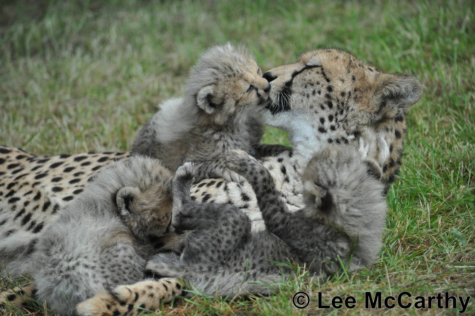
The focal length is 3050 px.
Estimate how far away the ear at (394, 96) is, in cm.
483.0
